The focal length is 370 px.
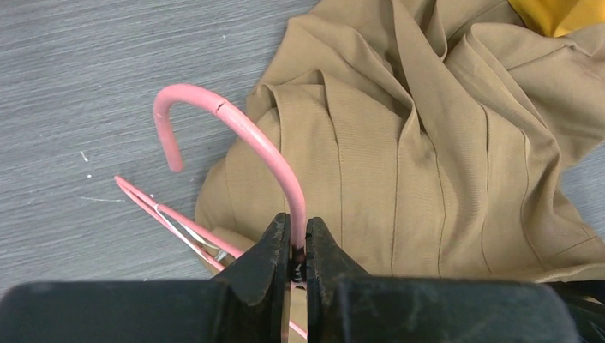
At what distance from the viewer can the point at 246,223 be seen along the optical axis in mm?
305

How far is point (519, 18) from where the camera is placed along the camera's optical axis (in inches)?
13.54

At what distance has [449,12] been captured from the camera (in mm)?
337

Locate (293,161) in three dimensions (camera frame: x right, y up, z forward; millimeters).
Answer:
(-7, 7, 283)

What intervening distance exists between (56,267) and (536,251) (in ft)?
1.362

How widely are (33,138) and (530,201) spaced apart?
0.435m

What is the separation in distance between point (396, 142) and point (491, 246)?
12.6cm

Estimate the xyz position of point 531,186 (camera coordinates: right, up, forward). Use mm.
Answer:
(199, -13, 319)

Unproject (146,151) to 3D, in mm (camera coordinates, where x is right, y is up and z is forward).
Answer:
(-137, 17, 323)

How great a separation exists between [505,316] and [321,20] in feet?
1.068

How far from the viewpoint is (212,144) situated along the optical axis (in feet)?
1.076

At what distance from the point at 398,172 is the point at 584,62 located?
0.655ft

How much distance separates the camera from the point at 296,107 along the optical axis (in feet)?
0.921

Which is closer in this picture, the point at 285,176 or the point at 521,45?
the point at 285,176

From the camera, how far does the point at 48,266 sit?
1.010 feet

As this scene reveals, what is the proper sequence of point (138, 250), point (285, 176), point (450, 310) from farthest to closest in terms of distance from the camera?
point (138, 250)
point (285, 176)
point (450, 310)

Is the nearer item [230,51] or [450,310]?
[450,310]

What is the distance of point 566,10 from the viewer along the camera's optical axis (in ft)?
0.967

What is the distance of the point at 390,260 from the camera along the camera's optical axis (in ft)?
0.972

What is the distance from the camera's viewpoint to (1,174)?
12.27 inches

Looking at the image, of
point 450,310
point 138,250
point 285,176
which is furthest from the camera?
point 138,250

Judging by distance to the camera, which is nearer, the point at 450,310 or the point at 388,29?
the point at 450,310

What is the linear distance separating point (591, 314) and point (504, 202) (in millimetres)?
101
